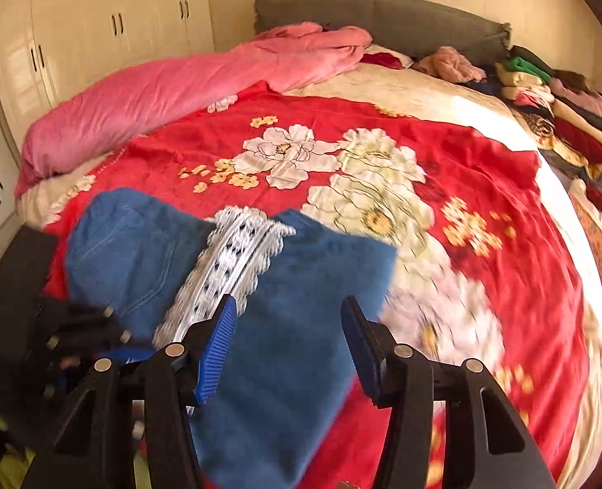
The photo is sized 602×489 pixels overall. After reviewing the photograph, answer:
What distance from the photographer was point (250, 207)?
29.3 cm

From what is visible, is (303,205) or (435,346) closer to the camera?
(435,346)

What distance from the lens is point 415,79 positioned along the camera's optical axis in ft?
3.32

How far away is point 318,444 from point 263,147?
381mm

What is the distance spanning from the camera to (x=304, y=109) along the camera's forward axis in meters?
0.50

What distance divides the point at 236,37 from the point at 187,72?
230.7cm

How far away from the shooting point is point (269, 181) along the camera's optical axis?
1.052 feet

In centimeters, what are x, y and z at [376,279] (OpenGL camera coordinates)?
(6.1, -2.8, -19.8)

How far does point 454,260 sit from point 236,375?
0.23 metres

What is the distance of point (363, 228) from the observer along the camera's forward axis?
0.27m

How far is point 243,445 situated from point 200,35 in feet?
10.43

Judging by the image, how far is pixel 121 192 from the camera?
0.816 feet

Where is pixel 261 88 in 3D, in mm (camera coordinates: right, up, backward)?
(-107, 437, -611)

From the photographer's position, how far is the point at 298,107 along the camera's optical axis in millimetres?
509

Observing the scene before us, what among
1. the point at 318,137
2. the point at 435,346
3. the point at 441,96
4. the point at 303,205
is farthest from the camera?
the point at 441,96

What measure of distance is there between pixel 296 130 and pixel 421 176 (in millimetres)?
220

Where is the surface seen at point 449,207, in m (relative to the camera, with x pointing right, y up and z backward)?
(0.198, 0.048, -0.295)

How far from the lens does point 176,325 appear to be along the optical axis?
182mm

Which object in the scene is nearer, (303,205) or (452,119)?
(303,205)

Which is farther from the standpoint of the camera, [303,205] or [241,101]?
[241,101]

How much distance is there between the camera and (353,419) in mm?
144

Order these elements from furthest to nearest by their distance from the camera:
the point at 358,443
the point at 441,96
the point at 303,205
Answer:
the point at 441,96 > the point at 303,205 > the point at 358,443

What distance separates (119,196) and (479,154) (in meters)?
0.57
